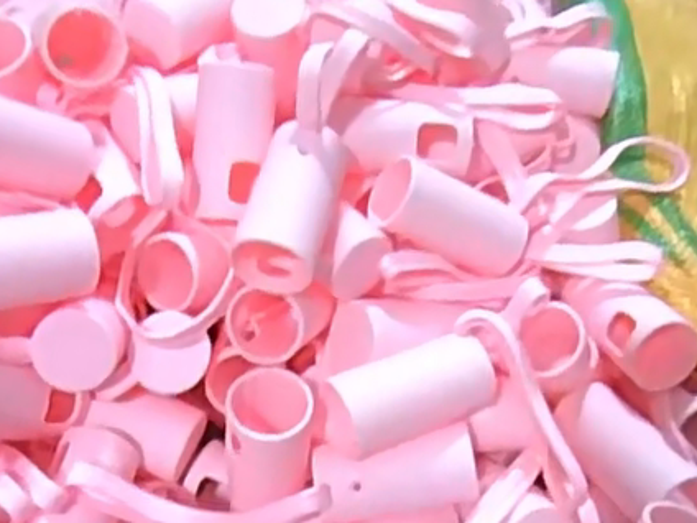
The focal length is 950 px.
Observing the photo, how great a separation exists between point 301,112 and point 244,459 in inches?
5.22

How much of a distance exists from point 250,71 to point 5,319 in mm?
133

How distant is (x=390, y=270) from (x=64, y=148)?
0.13 meters

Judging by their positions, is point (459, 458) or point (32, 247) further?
point (459, 458)

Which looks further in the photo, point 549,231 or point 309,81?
point 549,231

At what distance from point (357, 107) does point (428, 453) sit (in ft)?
0.46

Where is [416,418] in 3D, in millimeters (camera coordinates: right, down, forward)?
(25, 58, 349)

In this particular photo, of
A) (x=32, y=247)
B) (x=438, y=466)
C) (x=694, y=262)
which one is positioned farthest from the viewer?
(x=694, y=262)

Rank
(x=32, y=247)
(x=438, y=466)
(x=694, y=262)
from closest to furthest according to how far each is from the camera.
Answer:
1. (x=32, y=247)
2. (x=438, y=466)
3. (x=694, y=262)

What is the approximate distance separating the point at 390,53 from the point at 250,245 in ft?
0.38

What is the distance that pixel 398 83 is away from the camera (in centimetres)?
39.7

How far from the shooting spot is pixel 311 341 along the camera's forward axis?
0.39 m

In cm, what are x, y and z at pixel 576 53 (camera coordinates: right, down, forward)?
(10.6, -9.7, 44.3)

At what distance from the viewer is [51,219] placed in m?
0.33

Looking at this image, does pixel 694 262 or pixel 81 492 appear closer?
pixel 81 492

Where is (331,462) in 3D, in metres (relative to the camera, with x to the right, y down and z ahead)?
(-0.006, 0.076, 0.358)

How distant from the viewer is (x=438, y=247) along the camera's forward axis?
38.2 centimetres

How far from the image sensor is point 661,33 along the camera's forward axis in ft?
1.67

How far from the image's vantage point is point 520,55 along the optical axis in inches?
17.55

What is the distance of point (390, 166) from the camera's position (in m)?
0.39

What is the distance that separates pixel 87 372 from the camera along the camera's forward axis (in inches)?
13.79

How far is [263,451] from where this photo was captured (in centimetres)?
36.1

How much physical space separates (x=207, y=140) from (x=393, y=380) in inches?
4.69
